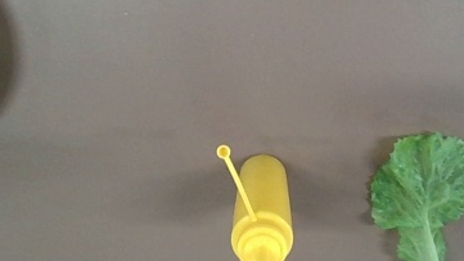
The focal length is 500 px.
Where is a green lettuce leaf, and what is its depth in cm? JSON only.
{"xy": [432, 175], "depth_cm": 50.3}
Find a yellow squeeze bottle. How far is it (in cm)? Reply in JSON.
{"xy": [261, 226], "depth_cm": 37.0}
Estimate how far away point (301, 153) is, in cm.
51.1
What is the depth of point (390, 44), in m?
0.490
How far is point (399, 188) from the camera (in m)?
0.509
